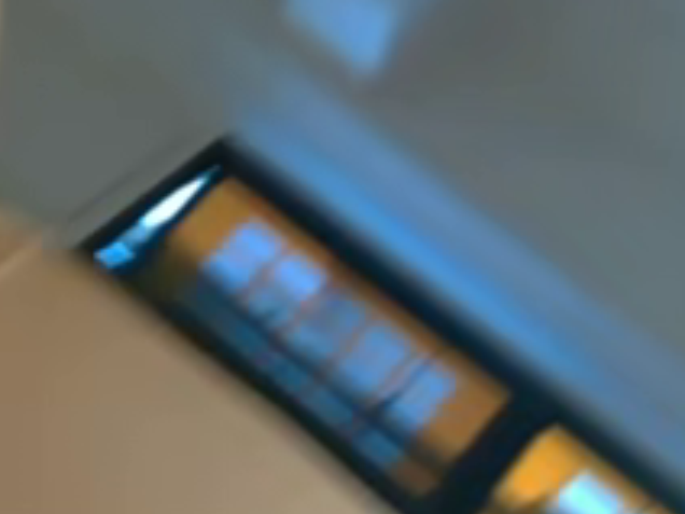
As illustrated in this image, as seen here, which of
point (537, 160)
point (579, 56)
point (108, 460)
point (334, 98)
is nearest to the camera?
point (108, 460)

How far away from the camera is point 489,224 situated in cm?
272.4

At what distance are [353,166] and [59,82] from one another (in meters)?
0.914

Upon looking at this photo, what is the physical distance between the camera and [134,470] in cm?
75.5

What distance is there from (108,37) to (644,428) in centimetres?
185.9

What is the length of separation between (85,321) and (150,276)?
7.034 feet

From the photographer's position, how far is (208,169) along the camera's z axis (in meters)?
3.045

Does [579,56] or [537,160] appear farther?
[537,160]

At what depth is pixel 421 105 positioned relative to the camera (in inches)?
102.92

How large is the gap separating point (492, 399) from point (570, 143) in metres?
0.821

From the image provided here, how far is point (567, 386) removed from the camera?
2.907 metres

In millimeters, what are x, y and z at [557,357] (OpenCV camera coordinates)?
(592, 280, 2875)

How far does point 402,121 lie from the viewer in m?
2.679

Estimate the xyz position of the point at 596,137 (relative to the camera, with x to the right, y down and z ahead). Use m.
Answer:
(0.575, -0.265, 2.413)

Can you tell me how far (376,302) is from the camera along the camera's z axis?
3.025 meters

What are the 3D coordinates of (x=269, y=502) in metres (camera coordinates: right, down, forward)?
(-0.053, 0.180, 0.754)

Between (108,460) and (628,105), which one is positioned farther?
(628,105)

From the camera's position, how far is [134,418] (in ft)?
2.566

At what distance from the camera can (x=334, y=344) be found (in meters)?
2.934

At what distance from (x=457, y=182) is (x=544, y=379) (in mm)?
652

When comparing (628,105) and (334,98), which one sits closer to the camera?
(628,105)

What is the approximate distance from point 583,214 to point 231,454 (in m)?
1.920

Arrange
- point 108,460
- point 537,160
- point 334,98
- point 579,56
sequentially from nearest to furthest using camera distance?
point 108,460, point 579,56, point 537,160, point 334,98
